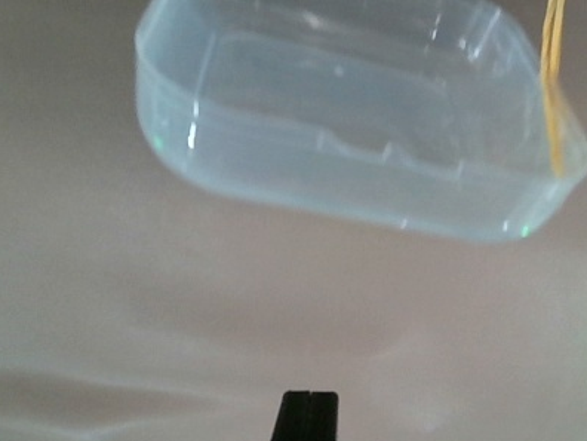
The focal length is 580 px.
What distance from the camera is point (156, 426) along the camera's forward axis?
54.0 cm

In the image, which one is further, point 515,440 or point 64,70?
point 515,440

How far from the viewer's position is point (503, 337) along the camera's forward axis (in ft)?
1.373

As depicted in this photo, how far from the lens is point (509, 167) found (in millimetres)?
240

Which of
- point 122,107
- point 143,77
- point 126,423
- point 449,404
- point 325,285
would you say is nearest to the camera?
point 143,77

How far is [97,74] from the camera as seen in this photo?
0.258 m

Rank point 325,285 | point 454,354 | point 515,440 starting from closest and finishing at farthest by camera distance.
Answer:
point 325,285, point 454,354, point 515,440

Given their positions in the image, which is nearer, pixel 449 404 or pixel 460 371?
pixel 460 371

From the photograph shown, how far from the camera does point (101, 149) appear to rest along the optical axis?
29.0 centimetres

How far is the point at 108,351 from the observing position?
0.437 m

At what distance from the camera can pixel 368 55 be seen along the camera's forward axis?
0.752 ft

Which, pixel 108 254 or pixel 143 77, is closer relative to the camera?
pixel 143 77

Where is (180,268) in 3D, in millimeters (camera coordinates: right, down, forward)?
(-68, 29, 360)

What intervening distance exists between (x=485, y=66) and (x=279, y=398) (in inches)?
13.80

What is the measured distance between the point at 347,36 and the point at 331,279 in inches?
7.07

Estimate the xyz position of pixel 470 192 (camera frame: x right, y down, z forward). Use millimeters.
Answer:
(80, -13, 253)

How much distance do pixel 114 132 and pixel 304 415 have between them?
0.185 m

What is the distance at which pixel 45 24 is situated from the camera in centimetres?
24.1

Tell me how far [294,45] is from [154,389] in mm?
348

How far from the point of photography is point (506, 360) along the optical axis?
1.456 ft

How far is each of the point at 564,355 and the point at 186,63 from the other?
368 mm

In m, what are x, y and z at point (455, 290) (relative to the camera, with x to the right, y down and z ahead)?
(0.108, 0.046, 0.374)

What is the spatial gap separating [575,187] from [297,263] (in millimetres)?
167
